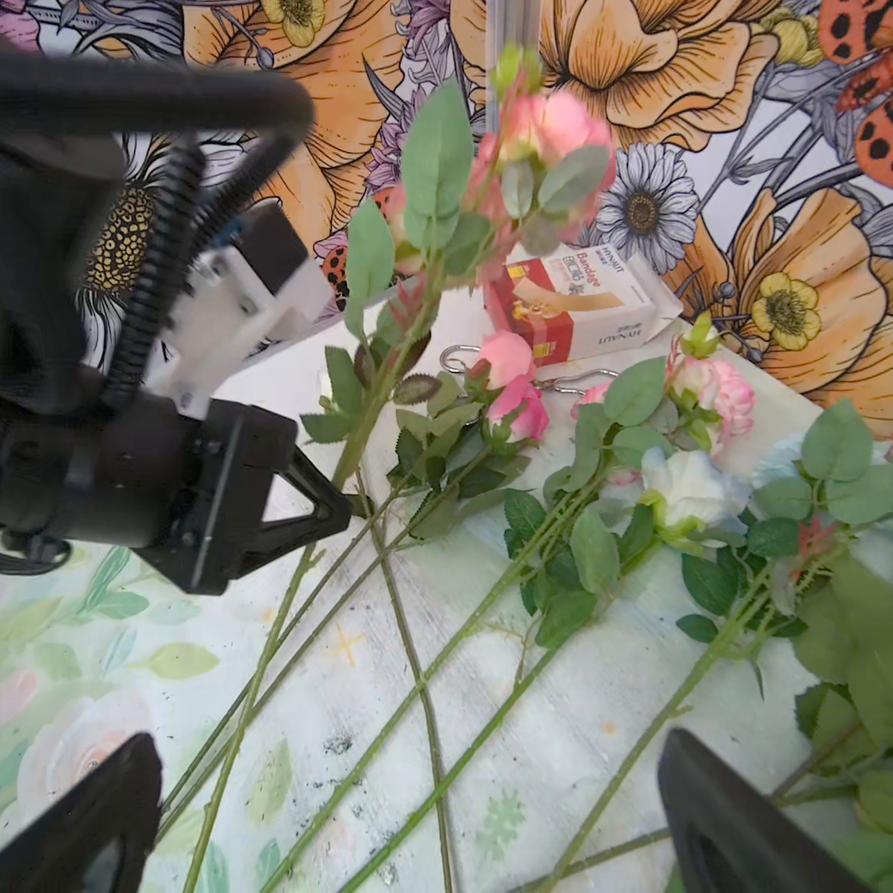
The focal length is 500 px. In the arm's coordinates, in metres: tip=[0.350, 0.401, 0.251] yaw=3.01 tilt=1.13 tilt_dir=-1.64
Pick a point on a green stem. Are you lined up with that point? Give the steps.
Green stem: at (377, 531)
Spot straight below the gripper: (461, 841)
Error right in the image ≈ -0.056 m
Error up in the image ≈ 0.190 m
Image right, in the arm's axes = (cos(yaw), sin(yaw)) = (cos(3.01), sin(3.01)) = (-0.991, 0.131)
Image up, in the arm's axes = (-sin(yaw), cos(yaw)) = (-0.131, -0.991)
Move = error right × image right + error up × image up = -0.056 × (-0.991, 0.131) + 0.190 × (-0.131, -0.991) = (0.031, -0.196) m
Target = tip + move = (0.350, 0.401) + (0.031, -0.196) = (0.381, 0.205) m
Length of the move = √(0.031² + (-0.196)²) = 0.198 m
Lined up (within 0.02 m)? 0.198 ≥ 0.02, so no
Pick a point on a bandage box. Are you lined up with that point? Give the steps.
Bandage box: at (586, 302)
Spot straight below the gripper: (461, 841)
Error right in the image ≈ 0.139 m
Error up in the image ≈ 0.383 m
Image right, in the arm's axes = (cos(yaw), sin(yaw)) = (cos(3.01), sin(3.01)) = (-0.991, 0.131)
Image up, in the arm's axes = (-sin(yaw), cos(yaw)) = (-0.131, -0.991)
Move = error right × image right + error up × image up = 0.139 × (-0.991, 0.131) + 0.383 × (-0.131, -0.991) = (-0.188, -0.361) m
Target = tip + move = (0.350, 0.401) + (-0.188, -0.361) = (0.162, 0.040) m
Length of the move = √((-0.188)² + (-0.361)²) = 0.407 m
Lined up (within 0.02 m)? 0.407 ≥ 0.02, so no
